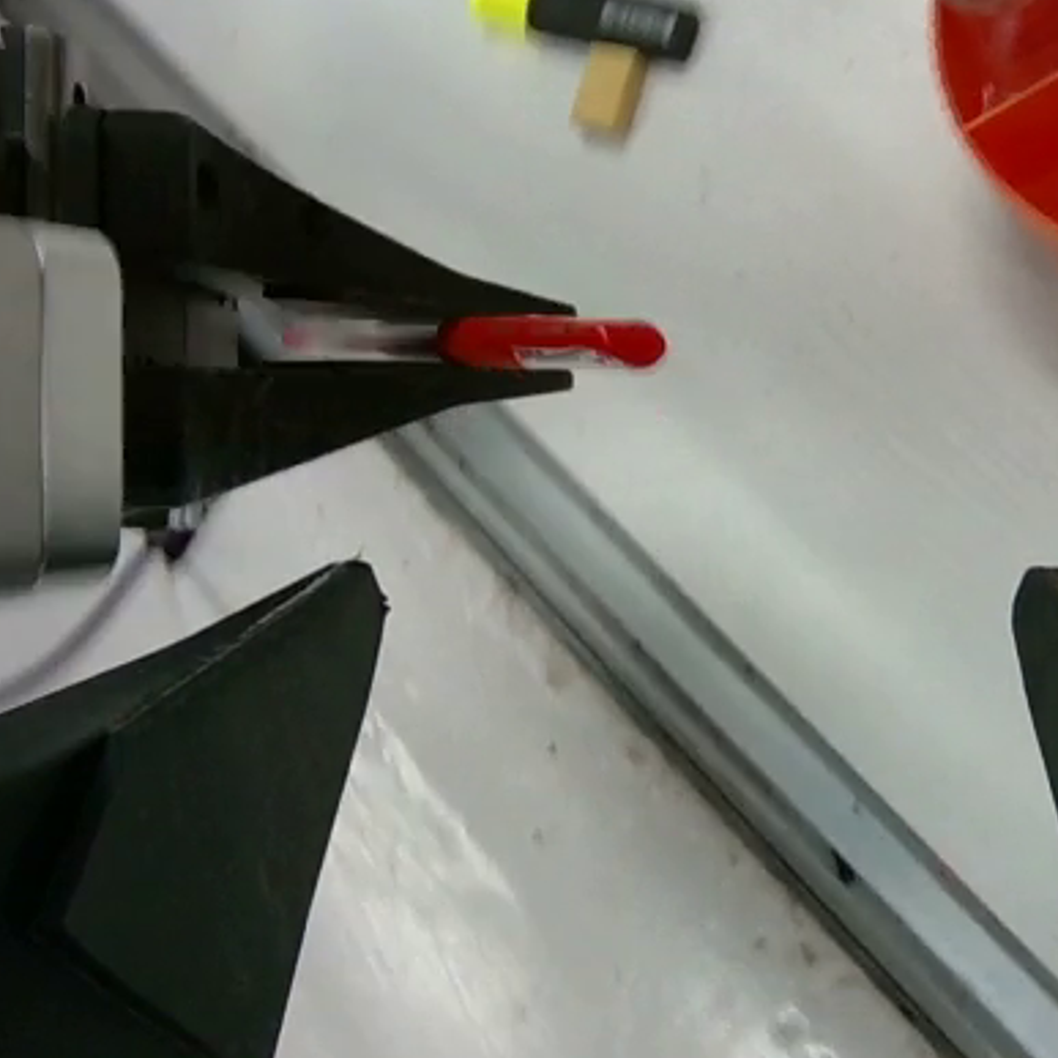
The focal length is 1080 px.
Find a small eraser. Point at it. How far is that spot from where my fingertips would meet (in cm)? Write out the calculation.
Where the fingertips would meet: at (691, 589), depth ≈ 14.9 cm
Small eraser: at (611, 86), depth ≈ 43.2 cm
Ahead = object depth - fingertip depth = 43.2 - 14.9 = 28.3 cm
Right of the fingertips ≈ -3.2 cm
Down from the fingertips ≈ -16.2 cm
Distance = √(ahead² + right² + down²) = √(28.3² + (-3.2)² + (-16.2)²) = 32.8 cm
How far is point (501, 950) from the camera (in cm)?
44.3
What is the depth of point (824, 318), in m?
0.400
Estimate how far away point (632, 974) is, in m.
0.417
